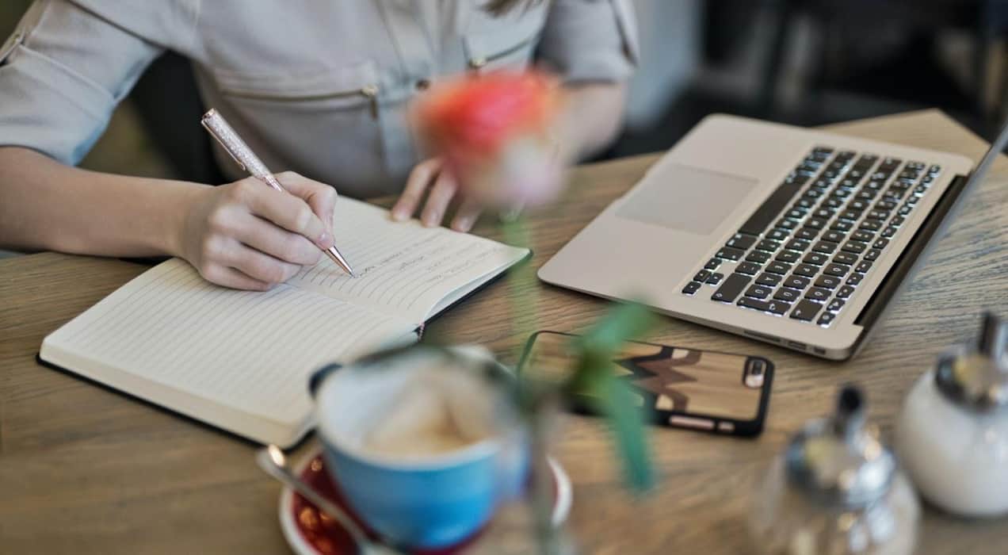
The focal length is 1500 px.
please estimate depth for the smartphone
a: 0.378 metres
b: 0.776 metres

b

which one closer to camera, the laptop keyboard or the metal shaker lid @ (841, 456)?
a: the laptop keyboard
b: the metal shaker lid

b

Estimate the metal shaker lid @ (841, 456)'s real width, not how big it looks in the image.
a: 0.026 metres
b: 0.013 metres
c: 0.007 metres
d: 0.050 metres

d

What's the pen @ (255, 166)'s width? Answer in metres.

0.009 metres

